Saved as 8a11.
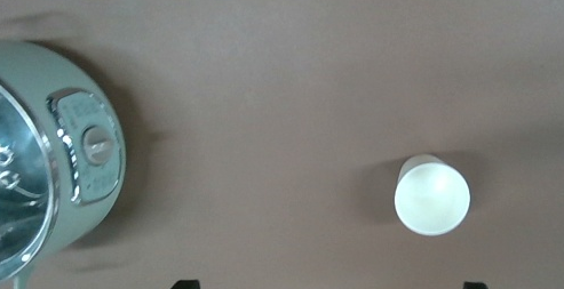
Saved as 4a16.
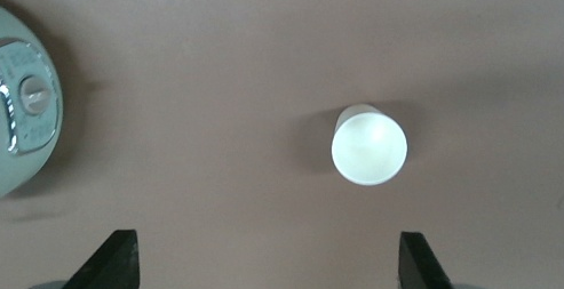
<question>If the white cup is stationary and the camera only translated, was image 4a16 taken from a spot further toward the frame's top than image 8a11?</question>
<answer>No</answer>
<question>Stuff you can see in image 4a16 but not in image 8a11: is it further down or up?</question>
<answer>Down</answer>
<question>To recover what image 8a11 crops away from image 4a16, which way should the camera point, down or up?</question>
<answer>Down</answer>
